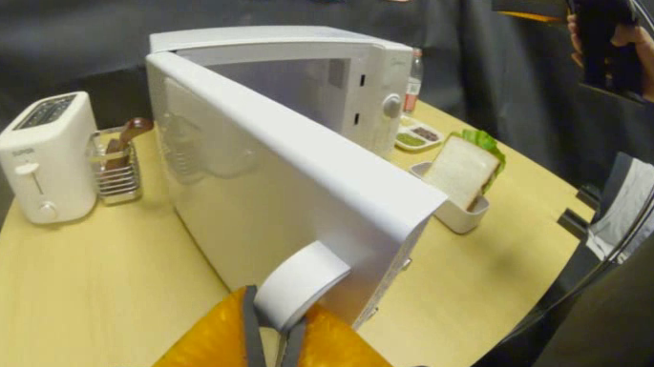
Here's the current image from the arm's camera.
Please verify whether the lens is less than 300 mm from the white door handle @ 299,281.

yep

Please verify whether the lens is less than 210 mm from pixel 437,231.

nope

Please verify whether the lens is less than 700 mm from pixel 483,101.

nope

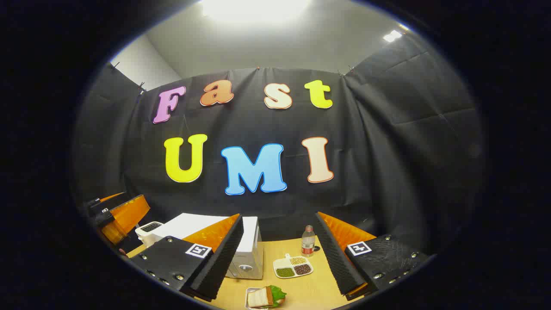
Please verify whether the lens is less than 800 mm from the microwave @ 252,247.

yep

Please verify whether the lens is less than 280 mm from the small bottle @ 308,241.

nope

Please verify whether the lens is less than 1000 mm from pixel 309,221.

yep

